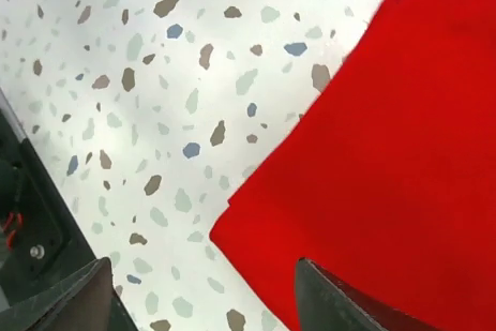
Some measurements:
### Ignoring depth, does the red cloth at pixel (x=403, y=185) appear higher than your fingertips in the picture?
Yes.

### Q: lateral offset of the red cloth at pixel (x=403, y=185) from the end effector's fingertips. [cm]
Around 10.4 centimetres right.

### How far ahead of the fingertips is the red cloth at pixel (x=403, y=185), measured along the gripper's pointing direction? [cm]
Roughly 7.1 centimetres ahead of the tips.

